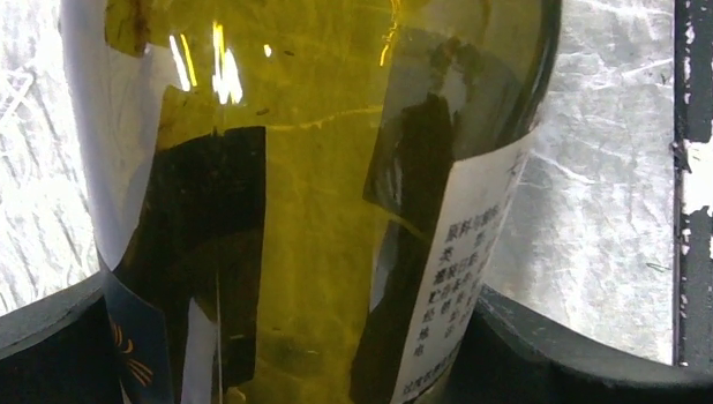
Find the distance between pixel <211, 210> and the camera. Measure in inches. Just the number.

2.5

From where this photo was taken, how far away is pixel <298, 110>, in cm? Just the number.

6.1

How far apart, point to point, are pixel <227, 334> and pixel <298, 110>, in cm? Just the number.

3.4

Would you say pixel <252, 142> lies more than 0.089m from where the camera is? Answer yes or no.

no

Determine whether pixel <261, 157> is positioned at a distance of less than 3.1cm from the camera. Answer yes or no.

no

